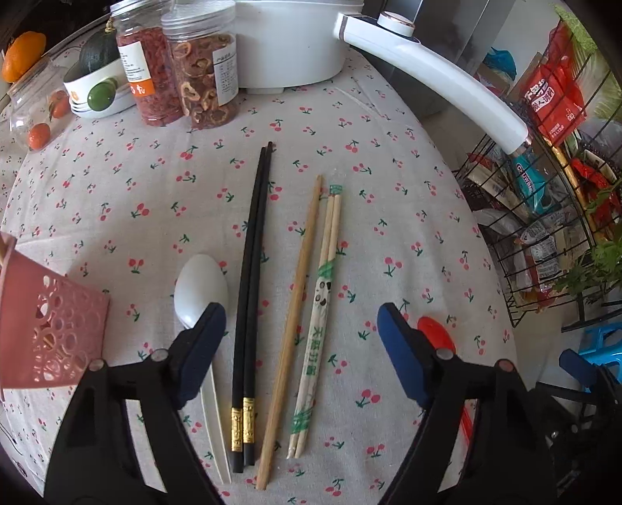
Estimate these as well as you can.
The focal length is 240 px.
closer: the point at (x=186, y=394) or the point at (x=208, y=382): point at (x=186, y=394)
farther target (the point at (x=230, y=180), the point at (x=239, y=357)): point at (x=230, y=180)
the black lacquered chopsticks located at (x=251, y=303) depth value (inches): 5.5
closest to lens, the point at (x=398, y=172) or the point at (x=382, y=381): point at (x=382, y=381)
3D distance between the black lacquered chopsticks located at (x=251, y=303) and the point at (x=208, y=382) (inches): 2.3
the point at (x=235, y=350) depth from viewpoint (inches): 5.1
